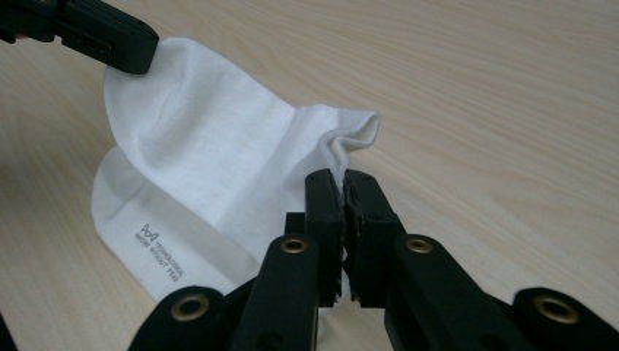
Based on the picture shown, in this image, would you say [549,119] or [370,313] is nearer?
[370,313]

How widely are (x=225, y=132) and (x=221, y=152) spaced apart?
0.01m

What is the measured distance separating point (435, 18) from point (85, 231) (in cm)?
34.1

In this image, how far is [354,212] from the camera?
0.08 meters

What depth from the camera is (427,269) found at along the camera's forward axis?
0.206ft

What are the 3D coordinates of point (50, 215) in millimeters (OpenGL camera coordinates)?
(-177, -28, -216)

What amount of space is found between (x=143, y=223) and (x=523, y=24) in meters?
0.36

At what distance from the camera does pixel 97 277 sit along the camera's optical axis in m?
0.19

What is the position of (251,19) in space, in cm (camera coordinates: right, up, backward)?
(-5.9, 16.1, -32.8)

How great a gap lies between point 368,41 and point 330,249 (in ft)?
0.86

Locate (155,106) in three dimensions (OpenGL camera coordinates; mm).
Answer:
(-86, 39, -178)

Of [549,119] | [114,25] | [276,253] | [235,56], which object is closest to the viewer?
[276,253]

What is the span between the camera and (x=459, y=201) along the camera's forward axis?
7.74 inches

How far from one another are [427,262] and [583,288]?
0.16 metres

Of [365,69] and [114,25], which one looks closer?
[114,25]

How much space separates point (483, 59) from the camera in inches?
10.46

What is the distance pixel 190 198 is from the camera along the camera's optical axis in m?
0.17

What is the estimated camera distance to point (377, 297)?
0.08 meters

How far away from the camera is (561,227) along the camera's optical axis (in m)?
0.18

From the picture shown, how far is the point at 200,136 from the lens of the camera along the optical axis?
179 mm

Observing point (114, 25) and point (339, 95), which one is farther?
point (339, 95)

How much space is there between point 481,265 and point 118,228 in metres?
0.22

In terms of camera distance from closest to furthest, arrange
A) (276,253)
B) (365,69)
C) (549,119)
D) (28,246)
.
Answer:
(276,253), (28,246), (549,119), (365,69)
